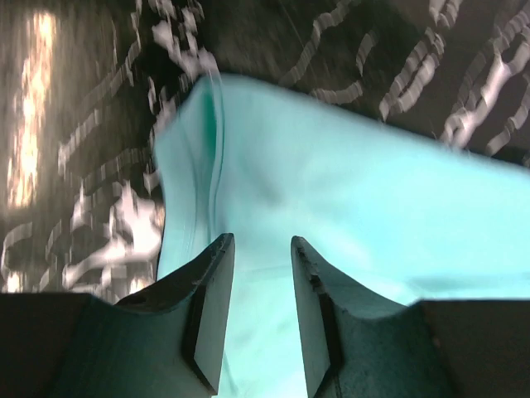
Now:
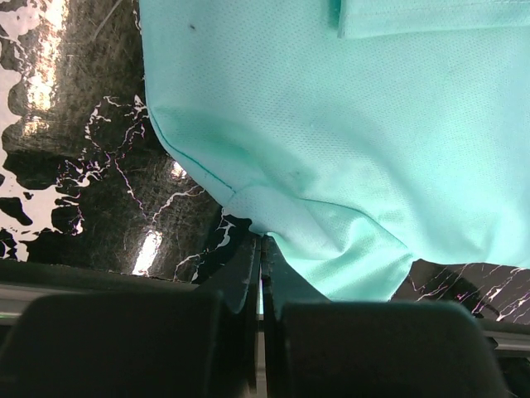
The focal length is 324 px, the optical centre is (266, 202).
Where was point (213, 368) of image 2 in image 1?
on the gripper
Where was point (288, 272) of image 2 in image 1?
on the gripper
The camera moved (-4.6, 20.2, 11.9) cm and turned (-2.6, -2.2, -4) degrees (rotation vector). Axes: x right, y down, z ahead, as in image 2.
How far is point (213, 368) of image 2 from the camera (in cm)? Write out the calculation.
Same point in image 1: it moves with the camera, so can't triangulate
Depth by eye ~ 4.0 cm
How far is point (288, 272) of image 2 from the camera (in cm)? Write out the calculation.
Same point in image 1: it moves with the camera, so can't triangulate
Depth by eye ~ 9.7 cm
